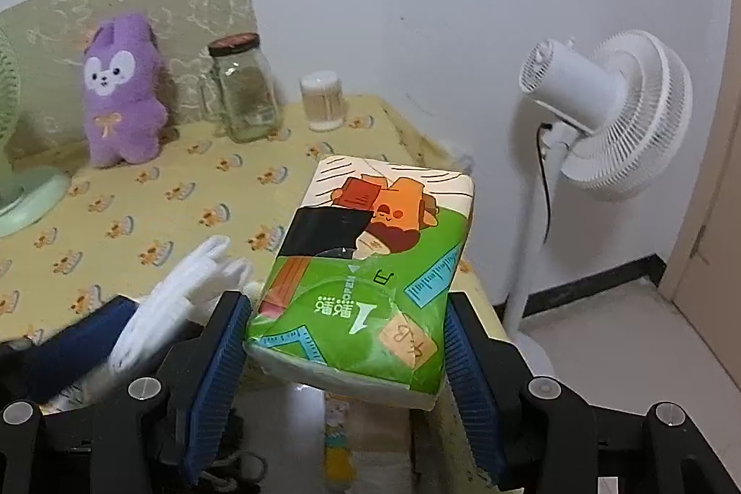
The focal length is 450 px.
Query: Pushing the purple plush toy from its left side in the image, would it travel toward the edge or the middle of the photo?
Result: the middle
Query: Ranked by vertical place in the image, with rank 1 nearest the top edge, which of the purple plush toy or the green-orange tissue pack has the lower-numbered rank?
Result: the purple plush toy
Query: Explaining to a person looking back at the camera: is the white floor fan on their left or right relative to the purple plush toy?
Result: left
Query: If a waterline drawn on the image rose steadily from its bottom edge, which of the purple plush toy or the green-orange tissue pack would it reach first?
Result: the green-orange tissue pack
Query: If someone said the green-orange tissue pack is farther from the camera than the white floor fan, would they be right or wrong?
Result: wrong
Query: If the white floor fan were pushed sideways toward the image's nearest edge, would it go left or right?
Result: right
